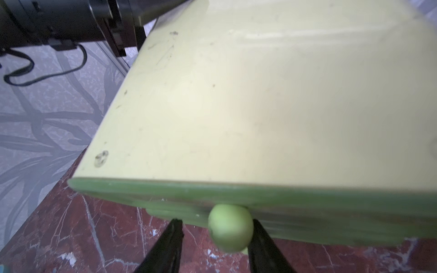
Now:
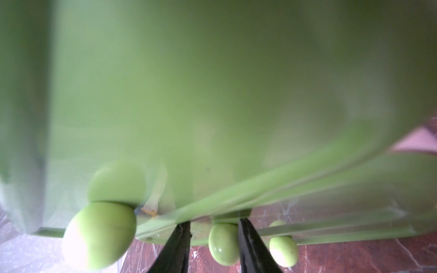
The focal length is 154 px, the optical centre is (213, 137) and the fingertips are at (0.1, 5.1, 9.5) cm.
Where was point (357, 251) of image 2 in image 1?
[302, 251]
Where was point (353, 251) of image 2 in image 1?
[299, 250]
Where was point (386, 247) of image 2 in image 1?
[319, 250]
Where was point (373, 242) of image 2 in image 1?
[310, 245]
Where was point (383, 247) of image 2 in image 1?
[317, 250]
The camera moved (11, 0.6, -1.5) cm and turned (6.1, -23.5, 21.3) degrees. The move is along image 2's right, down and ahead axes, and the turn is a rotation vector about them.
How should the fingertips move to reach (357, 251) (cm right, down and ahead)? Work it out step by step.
In image 1: (302, 251)
Lens distortion: small
Without the rotation = (302, 251) rotated by (-6.1, 23.5, -21.3) degrees = (523, 271)
Parallax in x = 523 − 357 = 166 px
Pixels from centre = 523 − 213 = 310 px
Depth = (focal length × move right − pixels from centre × move ahead) ÷ parallax = (154 × 11 − 310 × (-1.5)) ÷ 166 = (1694 − (-465)) ÷ 166 = 2159 ÷ 166 = 13.0 cm
Right of the camera ≈ 12.3 cm
Down from the camera ≈ 9.0 cm
From the fingertips = (right, down, depth) − fingertips = (12.3, 9.0, 13.0) − (0.1, 5.1, 9.5) = (12.2, 3.9, 3.5) cm
Would the fingertips close on that exact spot? no
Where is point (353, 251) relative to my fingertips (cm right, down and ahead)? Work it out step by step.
In image 1: (299, 250)
Lens distortion: small
Without the rotation = (299, 250) rotated by (-6.1, 23.5, -21.3) degrees = (513, 270)
Parallax in x = 513 − 353 = 160 px
Pixels from centre = 513 − 213 = 300 px
Depth = (focal length × move right − pixels from centre × move ahead) ÷ parallax = (154 × 11 − 300 × (-1.5)) ÷ 160 = (1694 − (-450)) ÷ 160 = 2144 ÷ 160 = 13.4 cm
Right of the camera ≈ 12.2 cm
Down from the camera ≈ 9.3 cm
From the fingertips = (right, down, depth) − fingertips = (12.2, 9.3, 13.4) − (0.1, 5.1, 9.5) = (12.1, 4.2, 3.9) cm
Would the fingertips close on that exact spot? no
